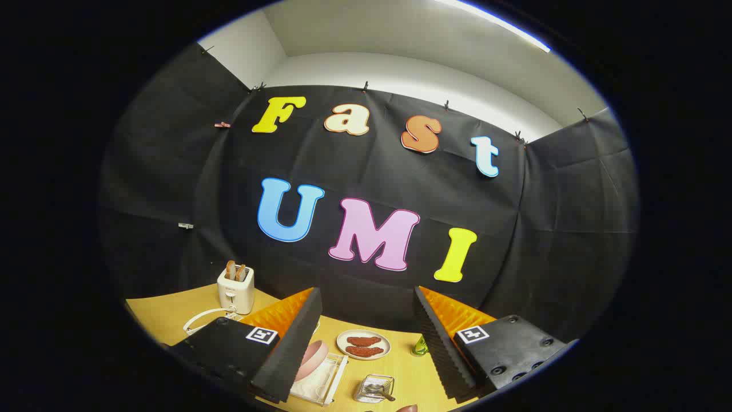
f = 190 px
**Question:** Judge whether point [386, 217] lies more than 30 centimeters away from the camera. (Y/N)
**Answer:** Y

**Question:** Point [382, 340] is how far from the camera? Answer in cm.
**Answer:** About 56.7 centimeters

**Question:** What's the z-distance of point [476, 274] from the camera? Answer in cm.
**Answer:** About 78.0 centimeters

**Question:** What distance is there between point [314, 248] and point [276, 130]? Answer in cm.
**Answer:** About 74.6 centimeters

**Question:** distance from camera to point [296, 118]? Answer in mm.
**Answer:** About 844 millimeters

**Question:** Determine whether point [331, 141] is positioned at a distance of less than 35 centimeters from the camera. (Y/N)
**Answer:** N

